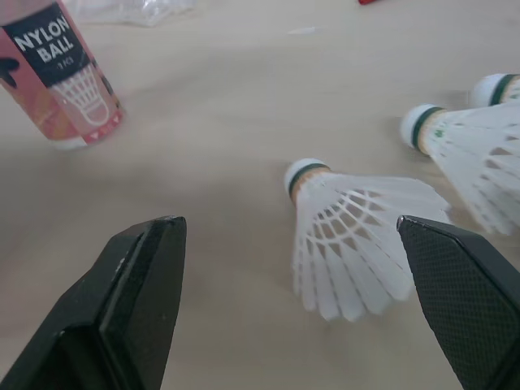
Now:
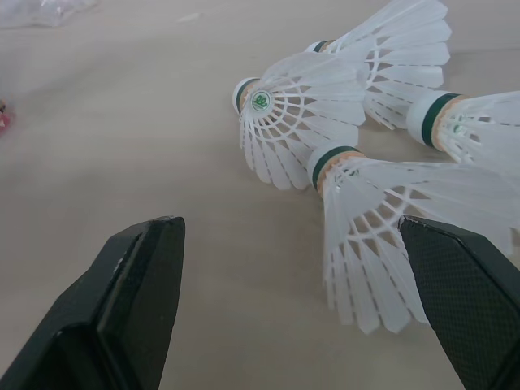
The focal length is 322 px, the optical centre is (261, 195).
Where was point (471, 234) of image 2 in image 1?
on the gripper
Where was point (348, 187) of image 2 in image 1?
moved
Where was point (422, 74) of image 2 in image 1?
out of view
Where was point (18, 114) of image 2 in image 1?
[128, 111]
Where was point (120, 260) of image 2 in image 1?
on the gripper
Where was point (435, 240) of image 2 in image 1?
on the gripper
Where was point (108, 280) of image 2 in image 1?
on the gripper
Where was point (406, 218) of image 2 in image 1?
on the gripper
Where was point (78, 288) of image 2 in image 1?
on the gripper
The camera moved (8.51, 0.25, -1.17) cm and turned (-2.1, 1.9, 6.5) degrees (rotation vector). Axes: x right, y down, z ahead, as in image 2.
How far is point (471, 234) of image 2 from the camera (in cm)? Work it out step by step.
Match in image 1: it moves with the camera, so can't triangulate
Depth ≈ 7.4 cm
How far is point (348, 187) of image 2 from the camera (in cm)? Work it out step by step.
Match in image 1: it moved, so can't triangulate
Depth ≈ 12.3 cm
